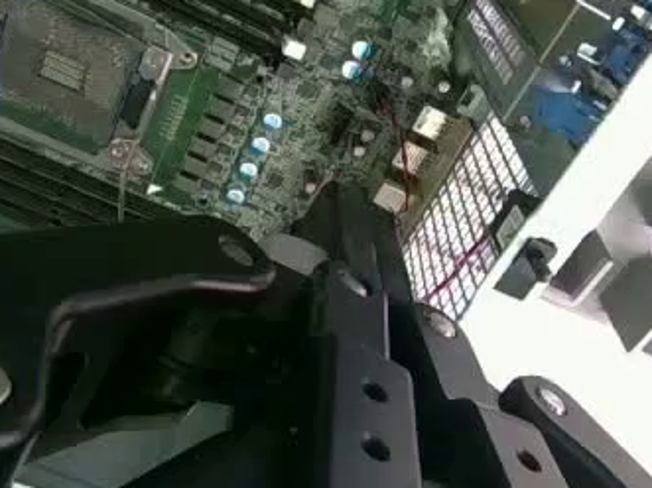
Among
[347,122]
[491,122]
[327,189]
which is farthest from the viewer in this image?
[347,122]

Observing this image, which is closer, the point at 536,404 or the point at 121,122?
the point at 536,404

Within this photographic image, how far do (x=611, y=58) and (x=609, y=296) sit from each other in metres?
0.217

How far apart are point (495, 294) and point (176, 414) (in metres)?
0.131

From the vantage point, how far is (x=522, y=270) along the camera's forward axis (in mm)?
215

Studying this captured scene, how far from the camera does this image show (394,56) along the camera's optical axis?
1.109 ft

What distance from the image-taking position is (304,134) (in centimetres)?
35.6

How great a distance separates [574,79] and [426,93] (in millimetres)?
120

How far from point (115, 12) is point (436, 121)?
14.3 cm

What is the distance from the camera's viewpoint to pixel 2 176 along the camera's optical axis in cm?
36.4

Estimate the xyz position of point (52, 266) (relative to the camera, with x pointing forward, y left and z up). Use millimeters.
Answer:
(88, 31, -3)

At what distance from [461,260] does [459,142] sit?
0.287 ft

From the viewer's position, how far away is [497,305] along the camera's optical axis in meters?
0.221

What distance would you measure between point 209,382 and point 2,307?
36 millimetres

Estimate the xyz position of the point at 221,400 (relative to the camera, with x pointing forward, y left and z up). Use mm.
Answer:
(110, 15, -22)

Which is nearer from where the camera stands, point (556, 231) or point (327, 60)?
point (556, 231)

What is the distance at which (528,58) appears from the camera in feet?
0.783

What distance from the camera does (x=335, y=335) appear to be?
0.101 meters

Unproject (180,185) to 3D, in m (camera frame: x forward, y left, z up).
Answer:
(0.364, 0.068, 0.027)

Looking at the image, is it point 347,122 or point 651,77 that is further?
point 347,122

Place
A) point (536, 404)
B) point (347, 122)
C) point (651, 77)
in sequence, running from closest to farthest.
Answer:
1. point (536, 404)
2. point (651, 77)
3. point (347, 122)

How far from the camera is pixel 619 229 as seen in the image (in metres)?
0.397

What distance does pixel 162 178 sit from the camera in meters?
0.367
